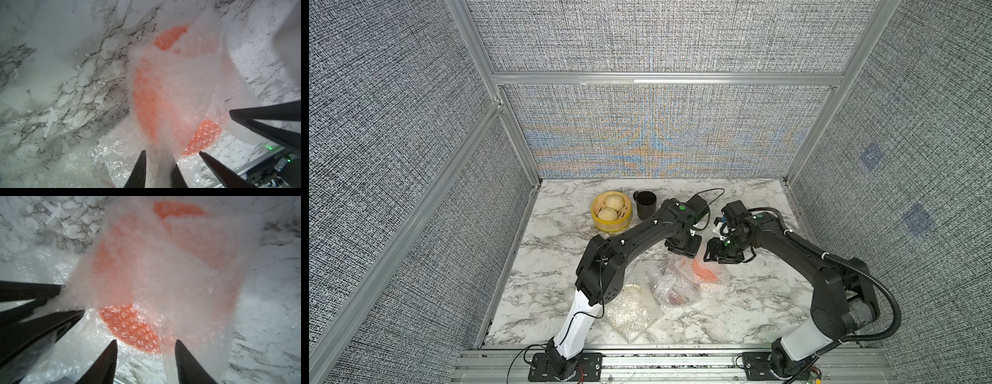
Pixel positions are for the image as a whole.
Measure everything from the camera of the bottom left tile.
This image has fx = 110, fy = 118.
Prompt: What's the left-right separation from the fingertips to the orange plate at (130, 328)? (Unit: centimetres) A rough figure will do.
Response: 3 cm left

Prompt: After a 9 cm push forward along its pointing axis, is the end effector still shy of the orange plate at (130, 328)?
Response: Nope

